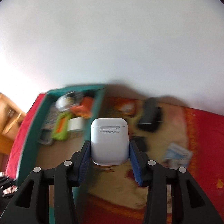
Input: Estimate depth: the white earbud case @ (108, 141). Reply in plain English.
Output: I'd say 11 cm.
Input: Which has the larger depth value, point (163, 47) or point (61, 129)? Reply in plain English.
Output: The farther one is point (61, 129).
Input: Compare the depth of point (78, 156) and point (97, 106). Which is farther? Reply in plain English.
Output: Point (97, 106), by depth.
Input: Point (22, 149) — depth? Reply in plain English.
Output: Estimated at 19 cm.
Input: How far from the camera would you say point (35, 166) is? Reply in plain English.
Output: I'd estimate 20 cm.
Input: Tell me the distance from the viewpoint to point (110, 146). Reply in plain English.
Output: Estimated at 10 cm.
